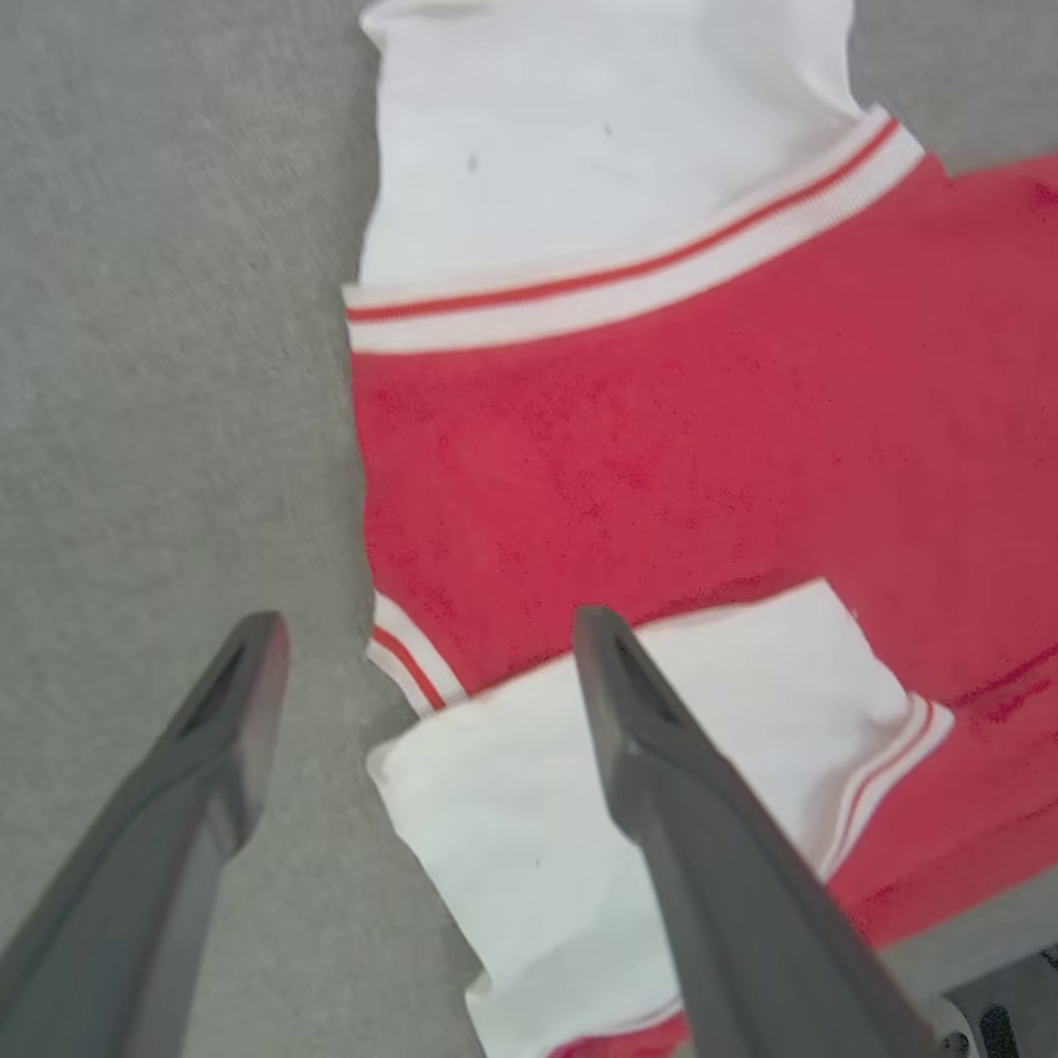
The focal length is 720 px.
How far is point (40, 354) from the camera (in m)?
0.184
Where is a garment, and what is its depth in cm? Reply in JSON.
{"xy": [994, 394], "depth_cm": 20.6}
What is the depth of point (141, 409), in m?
0.186
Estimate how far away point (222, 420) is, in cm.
18.8
